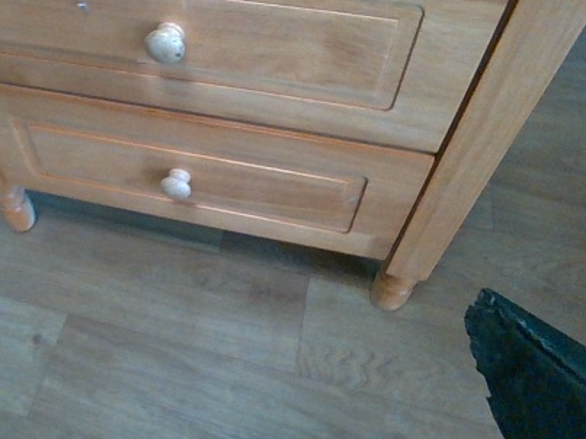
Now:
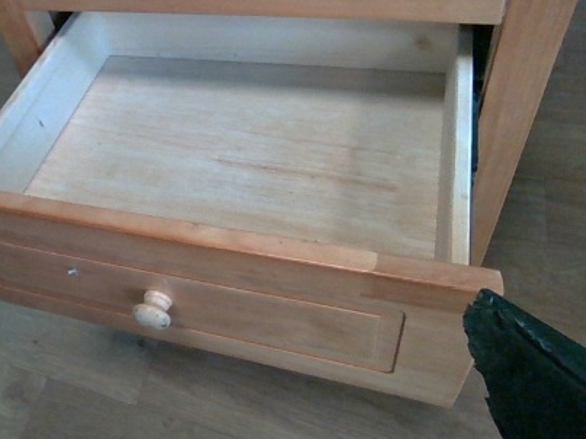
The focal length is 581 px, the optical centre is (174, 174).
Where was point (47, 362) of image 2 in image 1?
out of view
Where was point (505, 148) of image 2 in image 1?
[500, 127]
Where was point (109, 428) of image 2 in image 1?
out of view
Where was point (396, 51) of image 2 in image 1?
out of view
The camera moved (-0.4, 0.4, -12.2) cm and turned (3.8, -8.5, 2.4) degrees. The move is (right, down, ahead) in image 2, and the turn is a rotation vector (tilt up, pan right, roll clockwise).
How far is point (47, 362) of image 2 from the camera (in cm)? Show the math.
Same point in image 1: out of view, so can't triangulate
Depth ≈ 71.9 cm
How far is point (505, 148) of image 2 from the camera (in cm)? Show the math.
Same point in image 1: (500, 127)
Lens distortion: small
Without the rotation = (500, 127) rotated by (-3.8, 8.5, -2.4) degrees = (621, 146)
Parallax in x = 621 - 505 = 116 px
Pixels from centre = 621 - 174 = 447 px
Depth = (focal length * move right - pixels from centre * move ahead) / parallax = (581 * (-0.4) - 447 * (-12.2)) / 116 = (-232.4 - (-5453.4)) / 116 = 5221 / 116 = 45.0 cm
